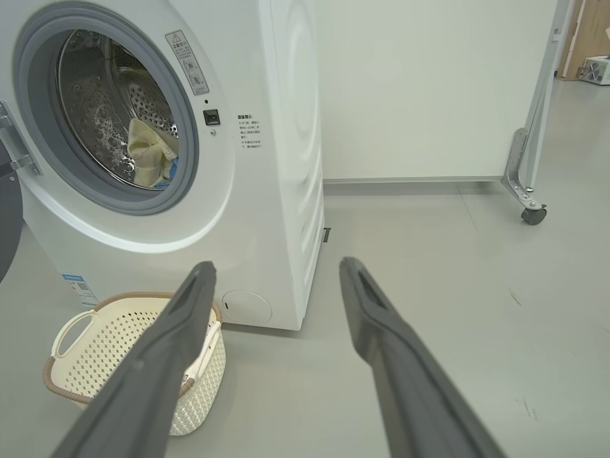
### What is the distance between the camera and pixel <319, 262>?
I'd estimate 893 mm.

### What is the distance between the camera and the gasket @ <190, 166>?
I'd estimate 496 mm.

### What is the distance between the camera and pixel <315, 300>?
I'd estimate 772 mm.

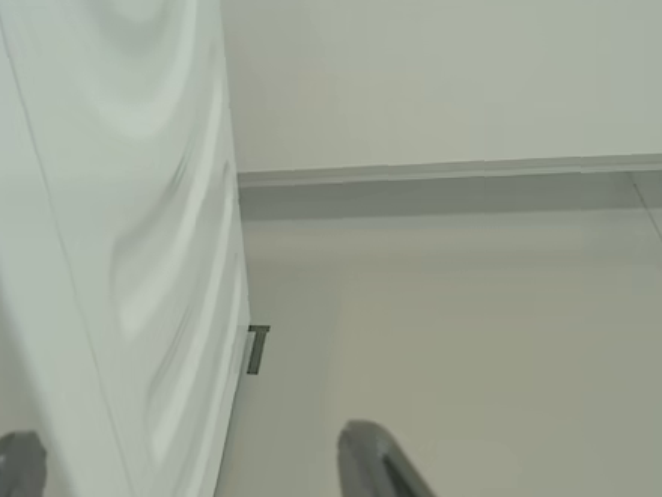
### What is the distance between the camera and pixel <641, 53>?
I'd estimate 884 mm.

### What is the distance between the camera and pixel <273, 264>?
I'd estimate 909 mm.

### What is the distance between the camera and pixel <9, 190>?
I'd estimate 246 mm.

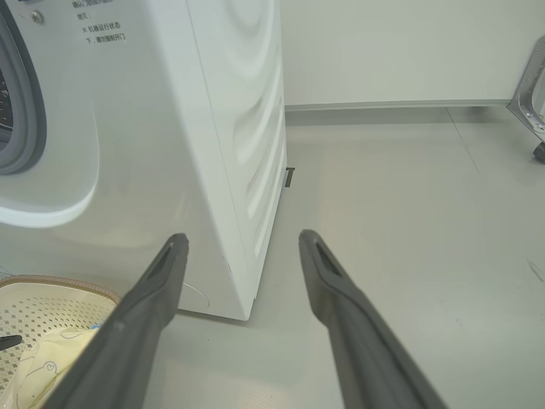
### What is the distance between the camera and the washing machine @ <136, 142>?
I'd estimate 223 mm.

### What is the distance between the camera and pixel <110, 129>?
I'd estimate 217 mm.

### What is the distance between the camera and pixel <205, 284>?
I'd estimate 374 mm.

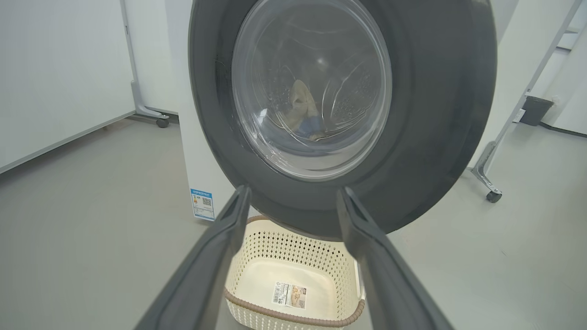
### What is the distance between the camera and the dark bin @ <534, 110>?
I'd estimate 2578 mm.

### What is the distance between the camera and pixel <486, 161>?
I'd estimate 1114 mm.

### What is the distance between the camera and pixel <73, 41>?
I'd estimate 882 mm.

